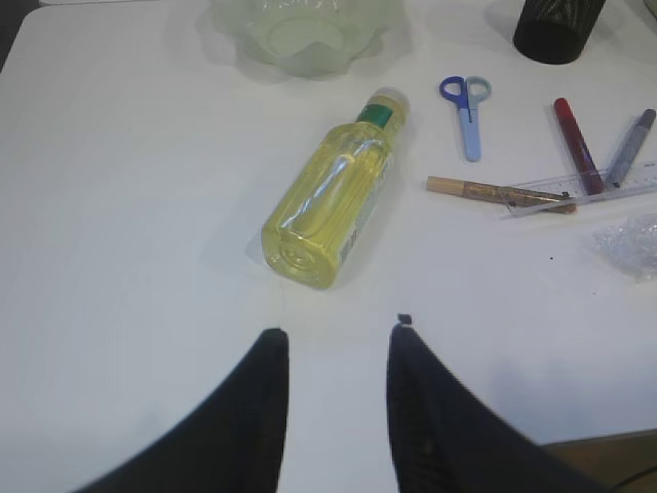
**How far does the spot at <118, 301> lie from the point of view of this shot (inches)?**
about 15.3 inches

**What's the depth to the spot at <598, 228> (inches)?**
about 17.2 inches

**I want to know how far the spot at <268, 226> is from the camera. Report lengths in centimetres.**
about 36.8 centimetres

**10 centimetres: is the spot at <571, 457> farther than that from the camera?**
yes

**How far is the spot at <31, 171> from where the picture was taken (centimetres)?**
about 46.8 centimetres

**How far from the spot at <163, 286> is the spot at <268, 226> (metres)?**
about 0.102 metres

